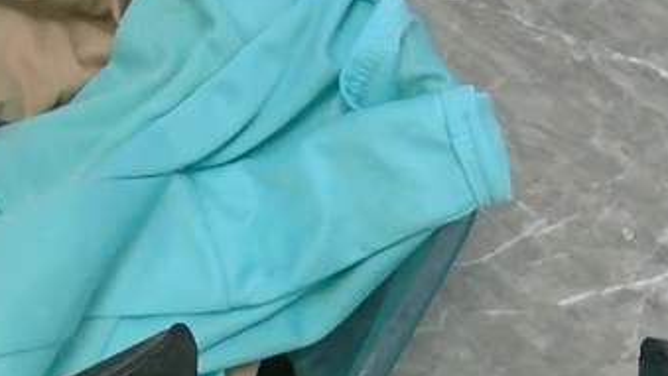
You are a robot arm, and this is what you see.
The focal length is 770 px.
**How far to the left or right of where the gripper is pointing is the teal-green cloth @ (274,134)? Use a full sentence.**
The left/right displacement of the teal-green cloth relative to the tool tip is 7.1 cm left.

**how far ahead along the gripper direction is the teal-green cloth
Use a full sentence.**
Ignoring sideways offset, the teal-green cloth is ahead of the fingertips along the gripper's axis by 17.7 cm.

